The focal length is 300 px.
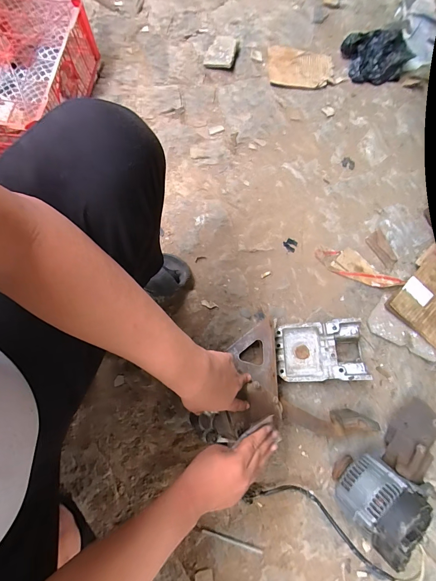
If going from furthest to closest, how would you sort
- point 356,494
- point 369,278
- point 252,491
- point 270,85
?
point 270,85 → point 369,278 → point 252,491 → point 356,494

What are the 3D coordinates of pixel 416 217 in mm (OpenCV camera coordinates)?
(531, -195, 798)

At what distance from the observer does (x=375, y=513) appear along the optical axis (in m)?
0.544

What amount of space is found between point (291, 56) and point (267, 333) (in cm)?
78.6

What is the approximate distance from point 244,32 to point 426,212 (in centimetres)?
71.7

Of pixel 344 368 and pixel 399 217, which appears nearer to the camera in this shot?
pixel 344 368

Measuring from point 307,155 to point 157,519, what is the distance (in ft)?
2.869

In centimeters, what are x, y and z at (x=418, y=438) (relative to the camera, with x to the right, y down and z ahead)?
(39.8, 29.3, 59.2)

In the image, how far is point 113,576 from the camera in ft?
1.089

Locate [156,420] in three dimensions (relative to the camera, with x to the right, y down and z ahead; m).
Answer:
(-0.145, 0.305, 0.697)

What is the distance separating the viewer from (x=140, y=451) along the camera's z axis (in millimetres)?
684

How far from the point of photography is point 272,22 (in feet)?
2.839

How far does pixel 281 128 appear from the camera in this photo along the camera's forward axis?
0.839 m

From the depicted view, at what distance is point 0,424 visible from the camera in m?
0.284

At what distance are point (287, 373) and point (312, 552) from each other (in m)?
0.391

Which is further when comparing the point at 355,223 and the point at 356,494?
the point at 355,223

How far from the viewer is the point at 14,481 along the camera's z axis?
31.2 centimetres

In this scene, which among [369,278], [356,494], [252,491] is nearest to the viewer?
[356,494]

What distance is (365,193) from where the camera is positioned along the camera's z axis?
2.673 ft

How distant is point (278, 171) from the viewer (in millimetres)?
819

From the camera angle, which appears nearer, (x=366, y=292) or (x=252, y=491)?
(x=252, y=491)

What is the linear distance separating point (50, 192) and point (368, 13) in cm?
109.3

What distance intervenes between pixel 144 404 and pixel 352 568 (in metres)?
0.580
